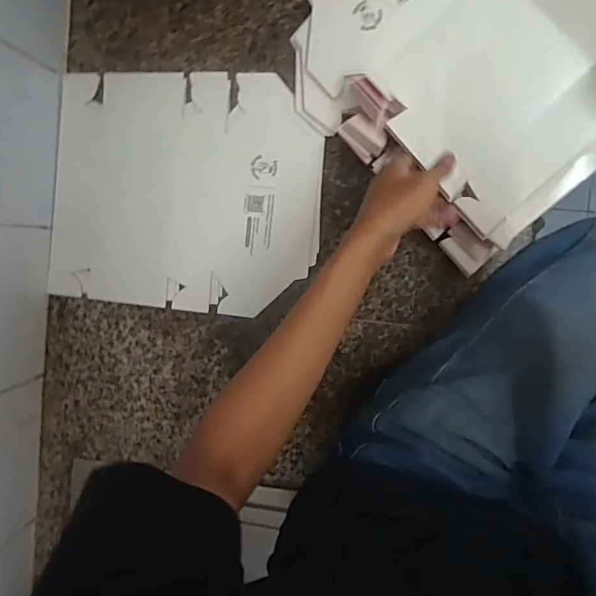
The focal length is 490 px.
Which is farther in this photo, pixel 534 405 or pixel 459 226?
pixel 459 226

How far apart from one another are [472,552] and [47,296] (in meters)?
0.577

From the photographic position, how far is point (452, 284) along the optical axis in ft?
1.940

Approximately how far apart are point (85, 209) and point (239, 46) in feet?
0.957

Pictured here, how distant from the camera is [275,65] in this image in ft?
1.924

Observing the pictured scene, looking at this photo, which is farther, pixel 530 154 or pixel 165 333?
pixel 165 333

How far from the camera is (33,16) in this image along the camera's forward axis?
558 millimetres

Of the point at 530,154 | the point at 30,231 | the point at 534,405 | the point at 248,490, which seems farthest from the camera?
the point at 30,231

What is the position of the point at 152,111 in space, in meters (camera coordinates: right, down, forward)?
(-0.187, -0.241, 0.612)

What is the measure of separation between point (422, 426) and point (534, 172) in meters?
0.310

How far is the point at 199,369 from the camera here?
0.644 meters

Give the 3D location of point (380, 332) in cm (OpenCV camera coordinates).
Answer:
(10.3, 4.2, 60.8)

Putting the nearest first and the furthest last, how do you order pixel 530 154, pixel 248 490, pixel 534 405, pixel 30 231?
pixel 248 490, pixel 534 405, pixel 530 154, pixel 30 231

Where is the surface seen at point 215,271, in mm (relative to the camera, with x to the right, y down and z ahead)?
(-106, -35, 623)

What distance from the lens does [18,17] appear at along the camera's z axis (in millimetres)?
538

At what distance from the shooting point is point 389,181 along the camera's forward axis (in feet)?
1.539

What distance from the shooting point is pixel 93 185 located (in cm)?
63.5

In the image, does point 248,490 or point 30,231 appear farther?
point 30,231

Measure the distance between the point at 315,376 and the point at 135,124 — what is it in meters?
0.412

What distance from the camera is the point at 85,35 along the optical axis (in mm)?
618

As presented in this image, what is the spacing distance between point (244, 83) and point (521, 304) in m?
0.416

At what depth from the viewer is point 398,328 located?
0.605 m

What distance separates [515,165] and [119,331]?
0.533m
